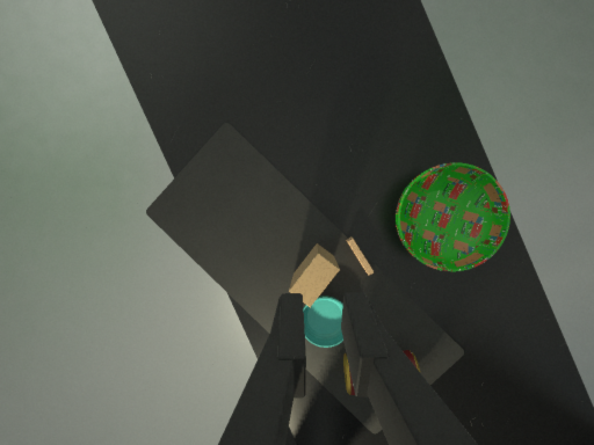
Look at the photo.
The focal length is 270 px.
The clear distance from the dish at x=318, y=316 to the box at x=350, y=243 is 6.9cm.
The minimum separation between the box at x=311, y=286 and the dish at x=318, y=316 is 1.8cm.
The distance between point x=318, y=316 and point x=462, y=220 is 31.5cm.
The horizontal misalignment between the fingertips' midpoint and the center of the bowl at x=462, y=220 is 22.4cm.
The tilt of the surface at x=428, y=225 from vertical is 90 degrees.
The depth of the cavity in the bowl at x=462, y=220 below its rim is 5.1cm.
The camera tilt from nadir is 5 degrees.
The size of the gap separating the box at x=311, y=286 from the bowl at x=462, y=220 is 11.3cm.
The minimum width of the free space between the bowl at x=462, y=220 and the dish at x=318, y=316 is 14.6cm.
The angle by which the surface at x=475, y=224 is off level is 34 degrees.
